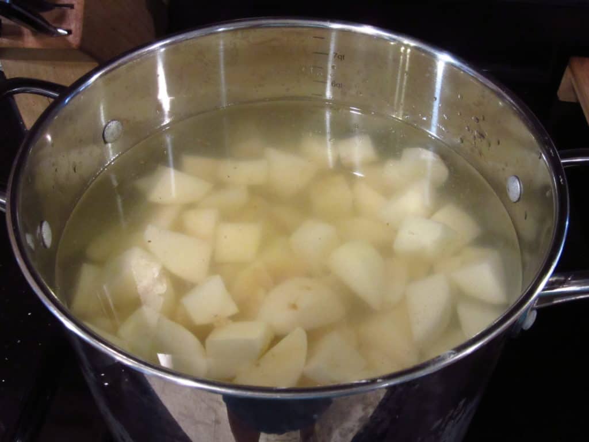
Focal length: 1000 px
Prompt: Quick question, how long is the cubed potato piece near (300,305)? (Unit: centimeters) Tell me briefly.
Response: Taking its longest dimension, the cubed potato piece near (300,305) measures about 4.3 cm.

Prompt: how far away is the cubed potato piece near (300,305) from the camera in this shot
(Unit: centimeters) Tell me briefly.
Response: In camera coordinates, the cubed potato piece near (300,305) has a depth of 52.8 cm.

